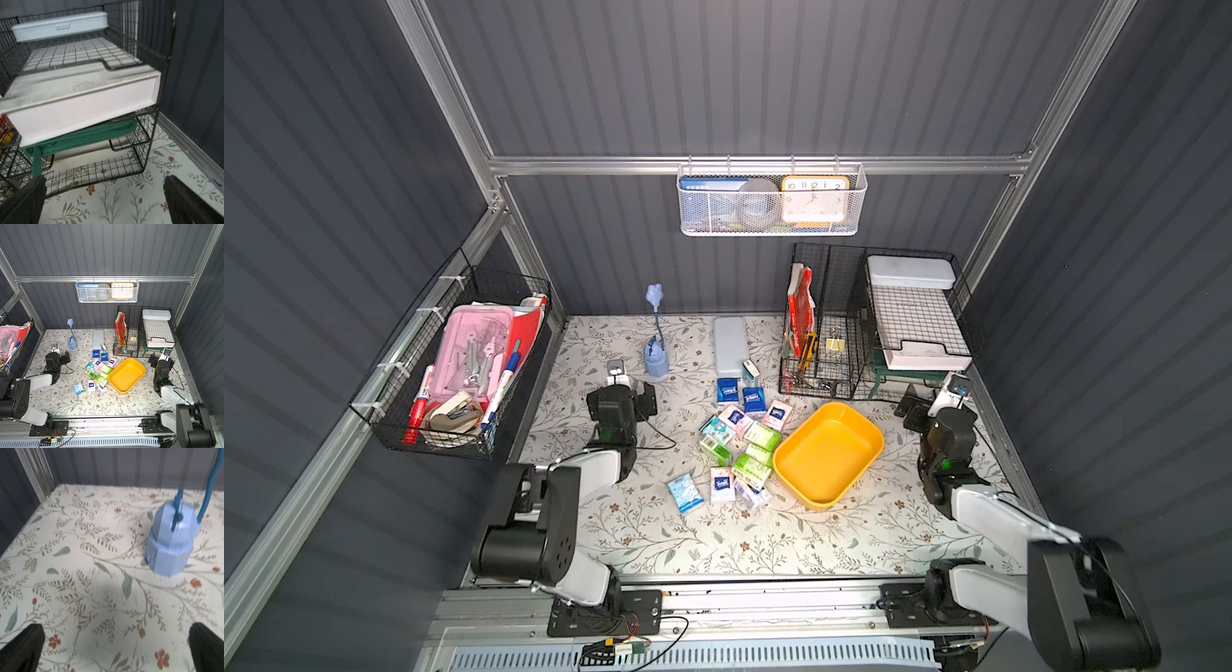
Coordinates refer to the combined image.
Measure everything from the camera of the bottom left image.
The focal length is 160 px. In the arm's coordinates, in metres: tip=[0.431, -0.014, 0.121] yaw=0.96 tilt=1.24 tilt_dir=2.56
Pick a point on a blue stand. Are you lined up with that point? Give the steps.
Blue stand: at (170, 538)
Spot straight below the gripper: (122, 662)
Error right in the image ≈ 0.066 m
Error up in the image ≈ 0.099 m
Image right, in the arm's axes = (cos(yaw), sin(yaw)) = (cos(0.96), sin(0.96)) = (0.574, 0.819)
Image up, in the arm's axes = (-sin(yaw), cos(yaw)) = (-0.819, 0.574)
Move = error right · image right + error up · image up = 0.066 · (0.574, 0.819) + 0.099 · (-0.819, 0.574) = (-0.043, 0.111) m
Goal = tip + move = (0.431, -0.014) + (-0.043, 0.111) = (0.388, 0.097) m
Length of the move = √((-0.043)² + 0.111²) = 0.119 m
Lined up (within 0.02 m)? 0.119 ≥ 0.02, so no
